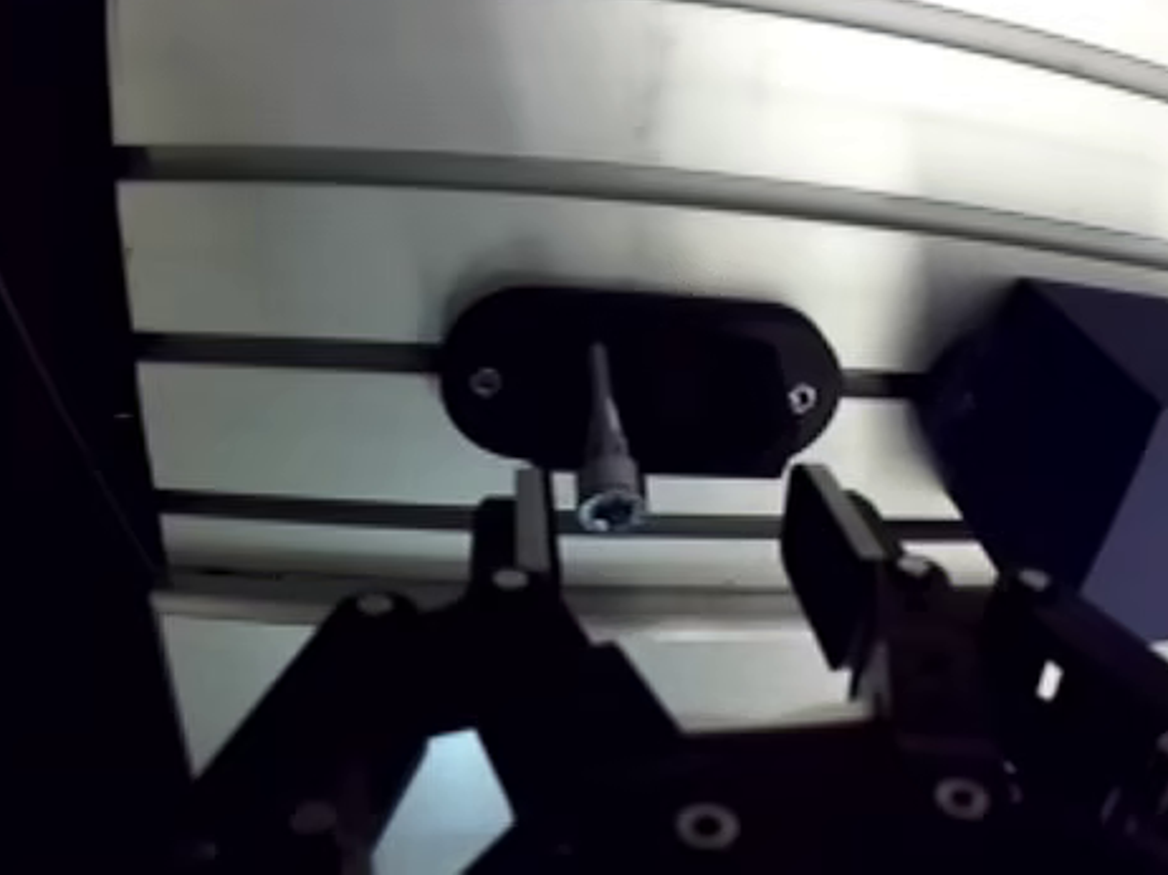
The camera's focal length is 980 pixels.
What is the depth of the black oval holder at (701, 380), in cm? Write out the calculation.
True size: about 10.5 cm
Opposite edges: (438, 370), (842, 393)
Size in pixels = sqrt((842 - 438)^2 + (393 - 370)^2) = 405 px
Distance from the camera = focal length * true size / size in pixels = 980 * 10.5 / 405 = 25.4 cm
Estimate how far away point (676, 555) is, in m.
0.283
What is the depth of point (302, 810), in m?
0.093
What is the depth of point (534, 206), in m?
0.227
